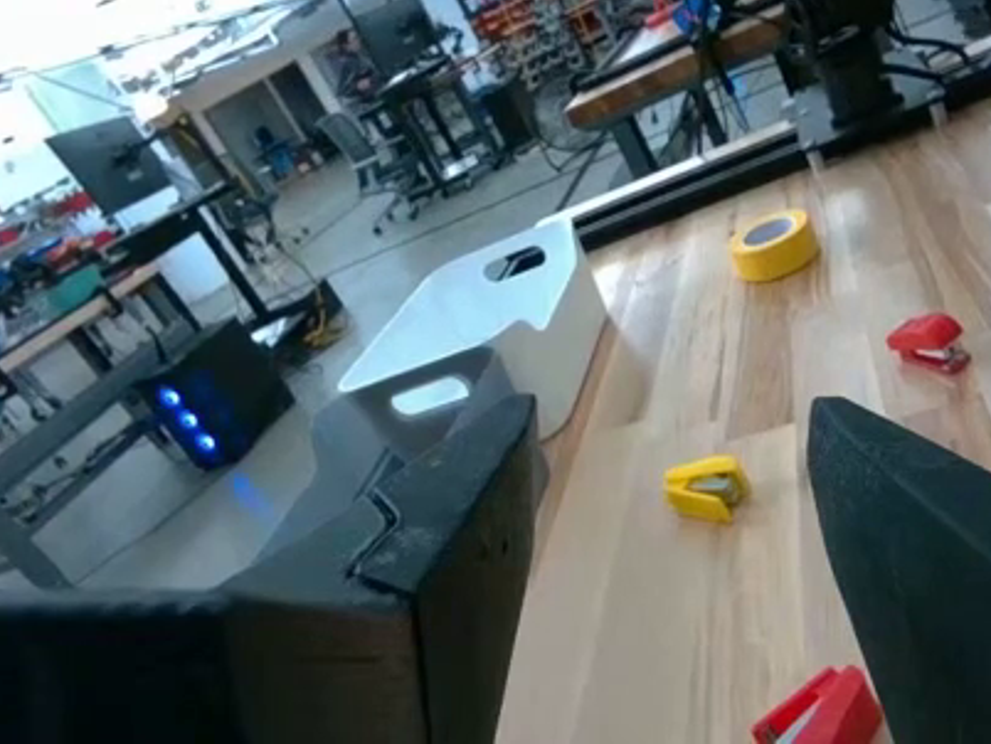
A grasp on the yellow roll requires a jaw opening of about 5.7 centimetres.
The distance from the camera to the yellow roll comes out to 56.2 centimetres.
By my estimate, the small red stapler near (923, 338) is 40.2 centimetres from the camera.
